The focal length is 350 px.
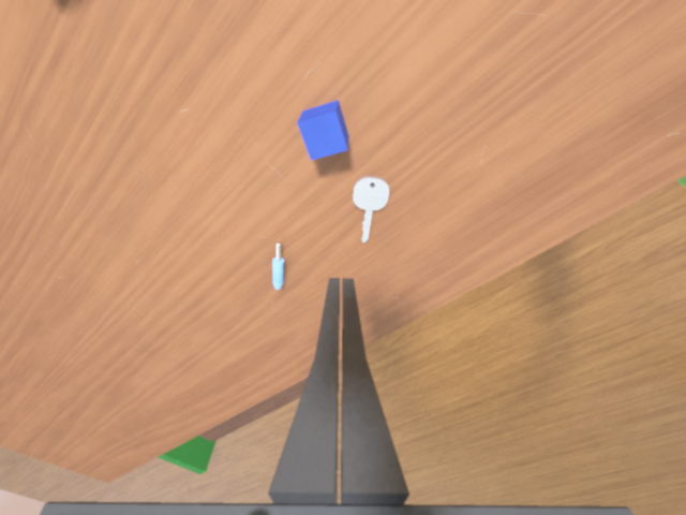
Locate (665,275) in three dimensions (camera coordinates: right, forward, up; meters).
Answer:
(1.141, 1.247, -0.063)

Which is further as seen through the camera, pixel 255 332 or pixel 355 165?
pixel 255 332

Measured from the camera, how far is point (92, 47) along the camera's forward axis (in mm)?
207

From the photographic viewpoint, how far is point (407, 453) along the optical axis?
2.202 metres

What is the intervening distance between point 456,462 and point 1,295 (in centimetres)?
252.1

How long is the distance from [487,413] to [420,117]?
2017 millimetres

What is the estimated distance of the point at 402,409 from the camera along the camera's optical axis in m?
1.889

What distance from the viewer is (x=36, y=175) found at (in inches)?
10.30

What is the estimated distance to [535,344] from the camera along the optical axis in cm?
151.2

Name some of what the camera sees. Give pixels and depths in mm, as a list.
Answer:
- block (324, 130): 206 mm
- plug (278, 268): 292 mm
- key (370, 199): 254 mm

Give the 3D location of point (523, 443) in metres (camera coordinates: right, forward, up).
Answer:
(1.050, 2.046, -1.081)

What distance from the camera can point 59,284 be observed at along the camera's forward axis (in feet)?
1.089

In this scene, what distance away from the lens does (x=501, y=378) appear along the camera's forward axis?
167.1cm

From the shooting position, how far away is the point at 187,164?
0.250 m

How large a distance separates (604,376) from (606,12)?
6.255ft

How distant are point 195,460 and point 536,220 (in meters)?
2.352

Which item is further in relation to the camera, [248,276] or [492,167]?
[248,276]

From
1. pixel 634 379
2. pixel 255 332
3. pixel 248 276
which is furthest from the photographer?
pixel 634 379
